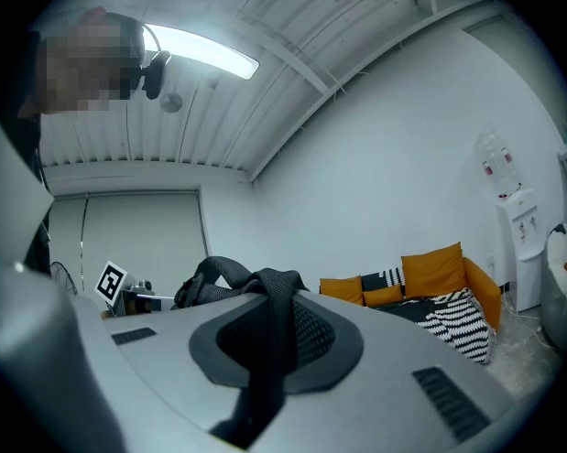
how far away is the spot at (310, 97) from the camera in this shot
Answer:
approximately 134 centimetres
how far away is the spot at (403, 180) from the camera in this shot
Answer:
approximately 101 centimetres
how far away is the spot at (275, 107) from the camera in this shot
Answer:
approximately 144 centimetres
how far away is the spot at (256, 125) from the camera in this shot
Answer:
approximately 164 centimetres
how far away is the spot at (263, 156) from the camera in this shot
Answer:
approximately 212 centimetres
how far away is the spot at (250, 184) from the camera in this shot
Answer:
approximately 255 centimetres
